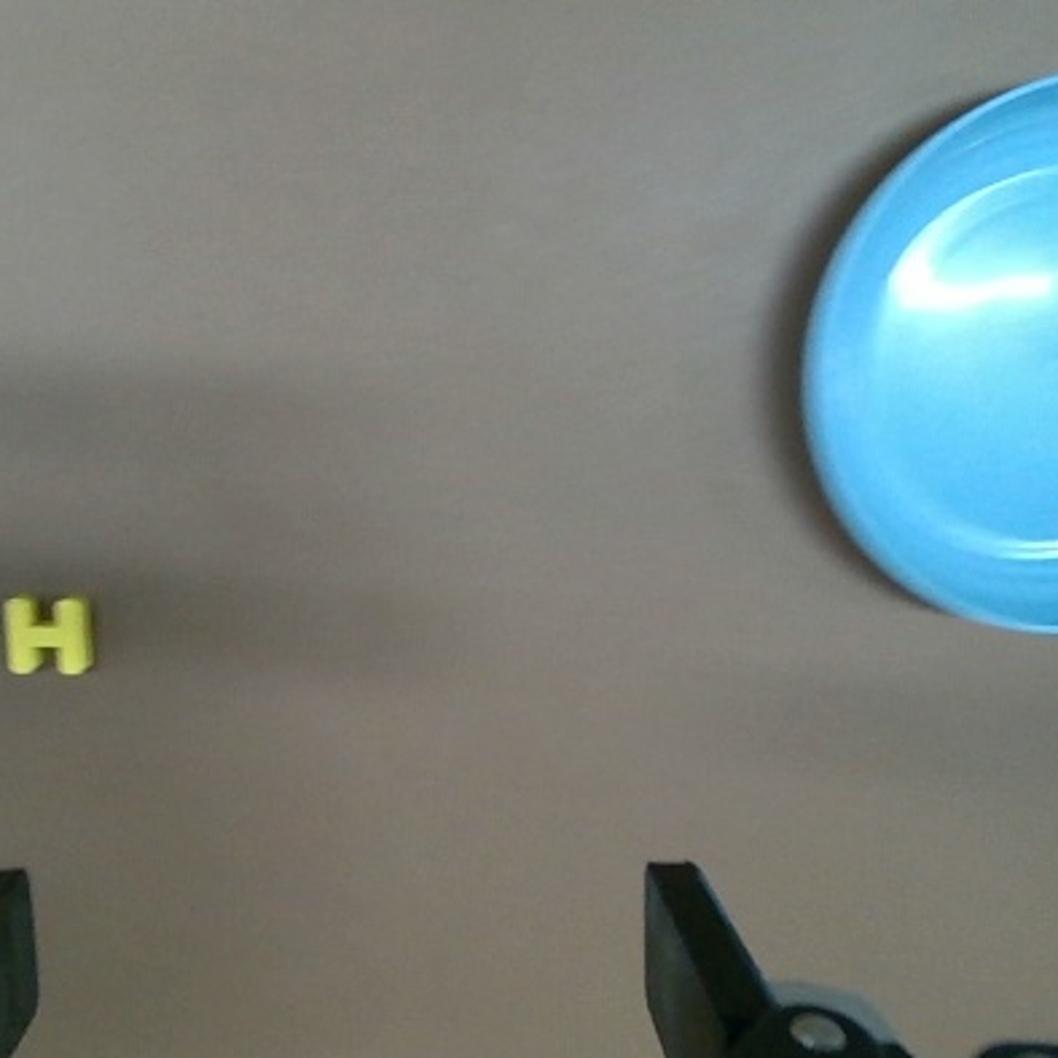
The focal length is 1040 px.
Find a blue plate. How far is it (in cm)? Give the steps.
Position in the image: (1035, 347)
Opposite edges: (1033, 84), (1033, 629)
Apparent size = 629 - 84 = 545 px
Physical size ≈ 19.4 cm
Depth = focal length × physical size / apparent size = 1040 × 19.4 / 545 = 37.0 cm
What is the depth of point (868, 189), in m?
0.38
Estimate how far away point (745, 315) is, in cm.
38.7
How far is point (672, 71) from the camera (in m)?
0.37
